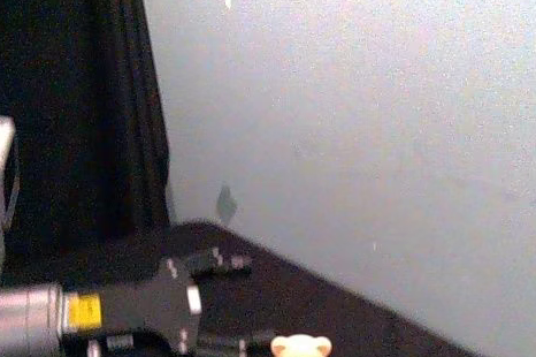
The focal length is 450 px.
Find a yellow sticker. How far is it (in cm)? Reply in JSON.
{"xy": [85, 309], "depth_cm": 32.0}
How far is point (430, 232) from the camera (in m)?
0.491
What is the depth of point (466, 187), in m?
0.446
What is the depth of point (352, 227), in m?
0.580
